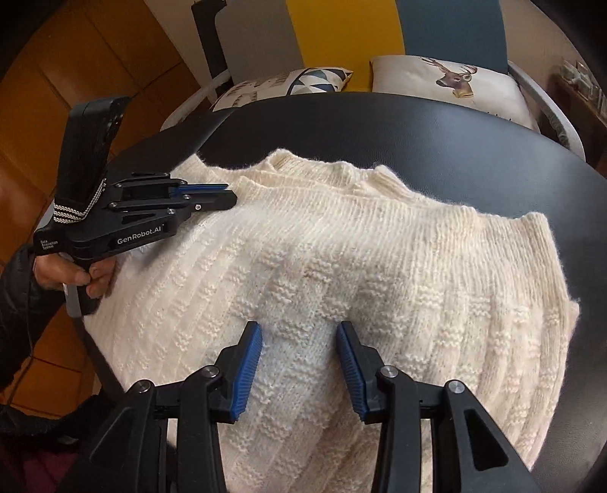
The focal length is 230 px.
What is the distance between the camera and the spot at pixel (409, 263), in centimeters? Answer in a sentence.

The spot at pixel (409, 263) is at a depth of 11.8 cm.

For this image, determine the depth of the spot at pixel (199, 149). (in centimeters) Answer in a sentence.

Along the camera's viewing axis, the spot at pixel (199, 149) is 34.9 cm out.

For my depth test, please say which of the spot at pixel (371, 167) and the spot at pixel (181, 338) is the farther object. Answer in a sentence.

Of the spot at pixel (371, 167) and the spot at pixel (181, 338), the one farther from the camera is the spot at pixel (371, 167).

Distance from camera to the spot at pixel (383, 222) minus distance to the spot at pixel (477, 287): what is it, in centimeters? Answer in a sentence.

Along the viewing axis, the spot at pixel (383, 222) lies beyond the spot at pixel (477, 287) by 3.9 cm.

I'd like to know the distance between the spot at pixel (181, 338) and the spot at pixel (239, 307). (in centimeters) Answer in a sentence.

The distance of the spot at pixel (181, 338) from the spot at pixel (239, 307) is about 4.9 cm.

